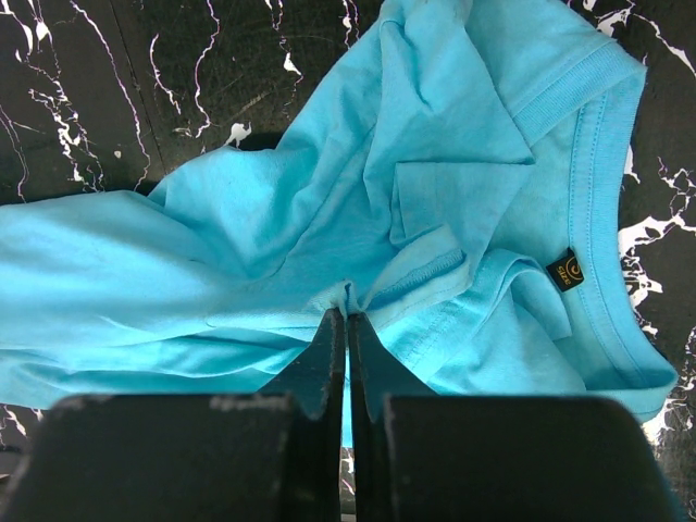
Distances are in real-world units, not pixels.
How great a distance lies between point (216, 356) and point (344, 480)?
220mm

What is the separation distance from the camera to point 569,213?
0.211 meters

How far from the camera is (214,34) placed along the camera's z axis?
0.218 metres

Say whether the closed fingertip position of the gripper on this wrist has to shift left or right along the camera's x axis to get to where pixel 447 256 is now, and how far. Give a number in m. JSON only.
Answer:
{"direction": "right", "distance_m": 0.042}

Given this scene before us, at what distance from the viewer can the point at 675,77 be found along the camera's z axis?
0.184 meters

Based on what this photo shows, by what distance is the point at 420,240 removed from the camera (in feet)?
0.606

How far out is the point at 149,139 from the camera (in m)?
0.249

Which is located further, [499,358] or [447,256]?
[499,358]

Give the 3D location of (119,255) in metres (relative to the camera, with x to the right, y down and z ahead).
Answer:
(-0.143, -0.007, 0.260)

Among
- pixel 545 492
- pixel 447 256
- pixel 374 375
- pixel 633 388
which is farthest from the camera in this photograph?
pixel 633 388

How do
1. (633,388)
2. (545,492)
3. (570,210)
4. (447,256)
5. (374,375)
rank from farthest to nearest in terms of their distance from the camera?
1. (633,388)
2. (570,210)
3. (447,256)
4. (374,375)
5. (545,492)

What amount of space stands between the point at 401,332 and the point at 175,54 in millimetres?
196

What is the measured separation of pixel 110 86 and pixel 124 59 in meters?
0.019

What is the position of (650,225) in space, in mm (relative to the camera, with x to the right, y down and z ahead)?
(148, -20, 210)

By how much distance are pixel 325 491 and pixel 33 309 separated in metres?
0.327

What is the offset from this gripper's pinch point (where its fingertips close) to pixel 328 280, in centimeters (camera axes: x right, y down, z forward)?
(-1.1, -1.2, 7.8)

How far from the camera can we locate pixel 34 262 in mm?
285

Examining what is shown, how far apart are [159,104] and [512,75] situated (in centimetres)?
18.8

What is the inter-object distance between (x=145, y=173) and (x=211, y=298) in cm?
8.8

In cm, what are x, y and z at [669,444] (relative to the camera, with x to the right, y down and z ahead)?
(19.3, 10.9, 25.7)

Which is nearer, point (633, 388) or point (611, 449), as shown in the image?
point (611, 449)

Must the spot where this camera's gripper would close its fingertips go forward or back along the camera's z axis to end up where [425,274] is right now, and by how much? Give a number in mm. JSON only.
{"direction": "forward", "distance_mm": 26}

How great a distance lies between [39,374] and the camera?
341 millimetres

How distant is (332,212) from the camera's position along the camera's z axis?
226mm

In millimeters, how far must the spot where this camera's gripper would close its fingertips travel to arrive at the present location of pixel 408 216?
86

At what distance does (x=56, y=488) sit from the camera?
0.030 m
